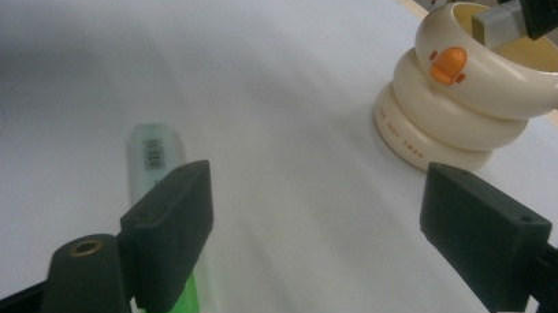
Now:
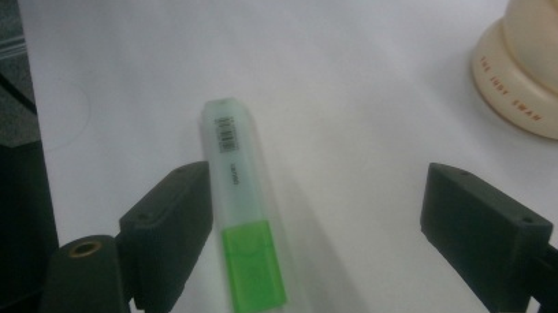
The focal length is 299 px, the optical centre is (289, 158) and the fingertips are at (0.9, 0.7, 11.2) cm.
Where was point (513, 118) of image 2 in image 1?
[404, 155]
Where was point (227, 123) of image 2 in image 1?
[156, 144]
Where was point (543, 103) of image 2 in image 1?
[424, 144]
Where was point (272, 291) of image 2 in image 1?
[186, 304]
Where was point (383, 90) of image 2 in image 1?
[300, 128]
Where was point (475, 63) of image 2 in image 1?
[375, 111]
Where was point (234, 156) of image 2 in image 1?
[159, 174]
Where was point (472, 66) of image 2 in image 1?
[374, 113]
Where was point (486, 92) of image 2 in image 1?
[384, 134]
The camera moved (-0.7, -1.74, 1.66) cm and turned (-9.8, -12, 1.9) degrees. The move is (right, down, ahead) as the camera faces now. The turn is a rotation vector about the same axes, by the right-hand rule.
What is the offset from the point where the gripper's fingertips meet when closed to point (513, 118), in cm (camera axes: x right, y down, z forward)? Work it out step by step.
Match in image 1: (404, 155)
Lens distortion: small, but there's too little parallax to triangulate reliably
Depth by eye ~ 18.7 cm
Right of the camera ~ 14.2 cm
Down from the camera ~ -2.6 cm
From the fingertips = (right, down, depth) - fingertips = (14.2, -2.6, 18.7) - (0.9, 0.7, 11.2) = (13.3, -3.3, 7.5) cm
Would closing now pinch that exact spot? no
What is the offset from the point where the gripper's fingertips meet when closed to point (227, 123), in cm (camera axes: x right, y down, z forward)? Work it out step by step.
Match in image 1: (156, 144)
Lens distortion: small
Corrected for the turn = (156, 144) rotated by (9.8, 12, -1.9) degrees = (223, 98)
Disparity in y = 98 - 123 = -25 px
Pixels from centre = 98 - 158 = -60 px
Depth = (focal length * move down - pixels from centre * move ahead) / disparity = (299 * (-1.74) - (-60) * 1.66) / (-25) = (-520.26 - (-99.6)) / (-25) = -420.66 / (-25) = 16.8 cm
Right of the camera = (x - centre x) * depth / focal length = (227 - 289) * 16.8 / 299 = -3.5 cm
Down from the camera = (y - centre y) * depth / focal length = (123 - 158) * 16.8 / 299 = -2.0 cm
From the fingertips = (right, down, depth) - fingertips = (-3.5, -2.0, 16.8) - (0.9, 0.7, 11.2) = (-4.4, -2.7, 5.6) cm
Would closing now pinch that exact spot? no
